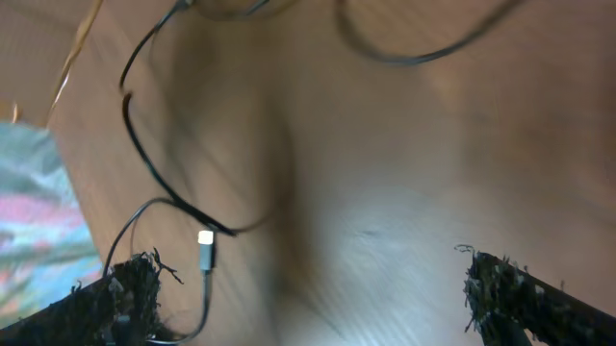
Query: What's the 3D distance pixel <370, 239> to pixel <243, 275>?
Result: 13.6 cm
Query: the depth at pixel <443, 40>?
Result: 21.9 cm
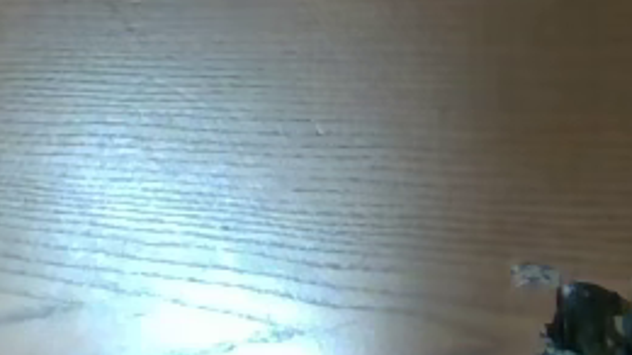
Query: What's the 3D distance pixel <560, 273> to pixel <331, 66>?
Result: 13.4 cm
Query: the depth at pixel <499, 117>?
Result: 35.0 cm
